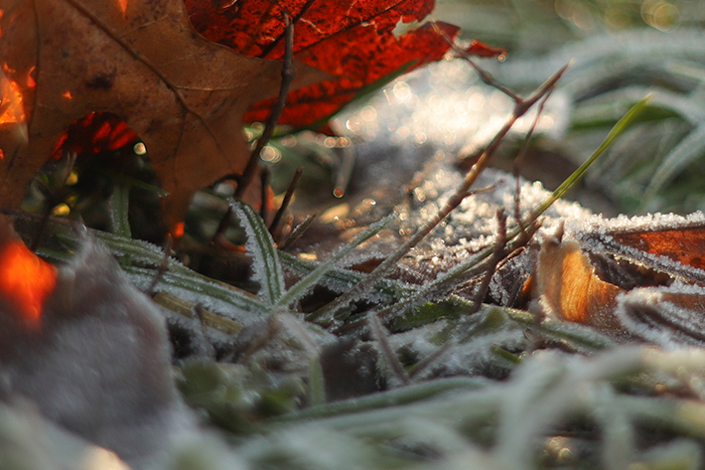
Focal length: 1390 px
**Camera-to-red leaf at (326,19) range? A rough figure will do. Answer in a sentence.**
The camera depth at the red leaf at (326,19) is 0.33 m.

